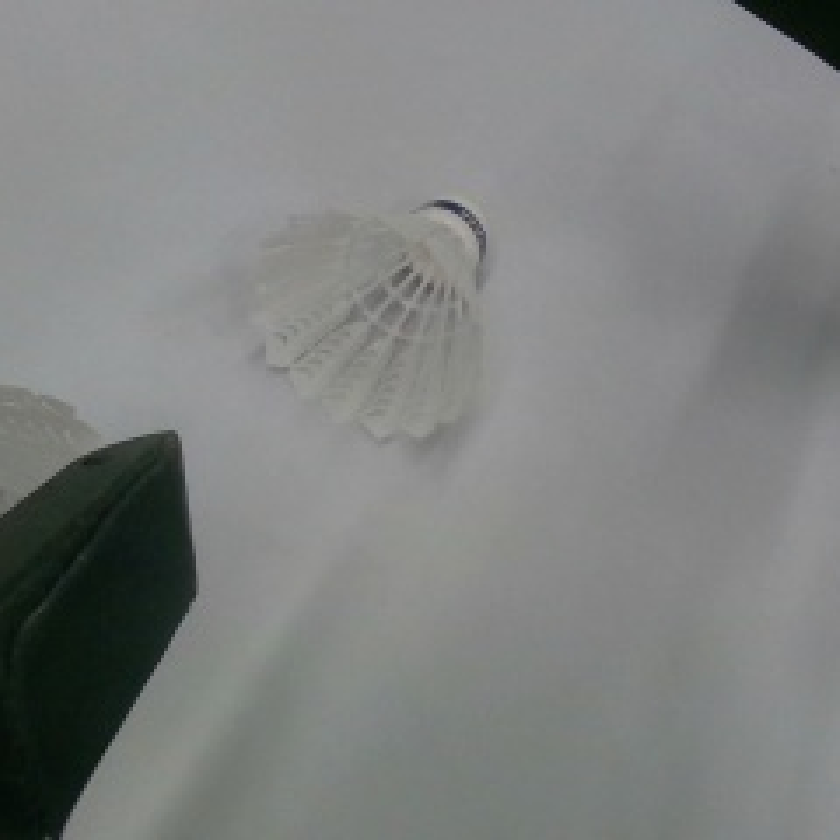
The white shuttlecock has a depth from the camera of 9.1 inches.
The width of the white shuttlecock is 2.8 inches.
